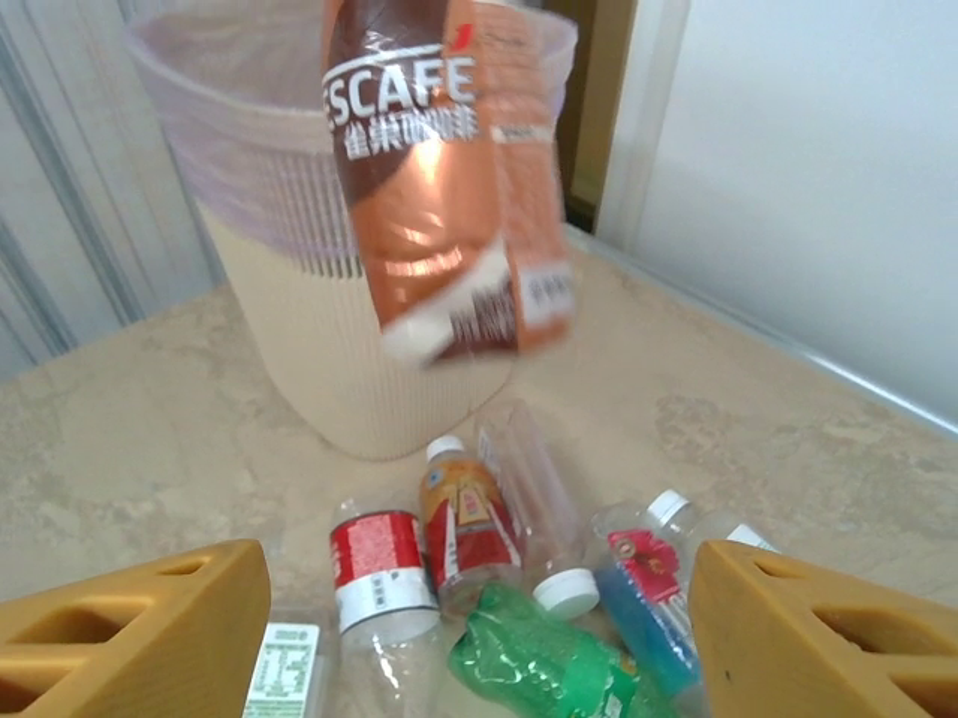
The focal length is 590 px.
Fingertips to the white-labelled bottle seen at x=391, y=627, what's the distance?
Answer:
Approx. 284 millimeters.
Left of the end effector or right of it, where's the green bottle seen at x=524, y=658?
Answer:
Right.
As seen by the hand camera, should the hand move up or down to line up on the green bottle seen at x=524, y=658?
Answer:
Down.
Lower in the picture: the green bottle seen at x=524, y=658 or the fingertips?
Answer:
The green bottle seen at x=524, y=658.
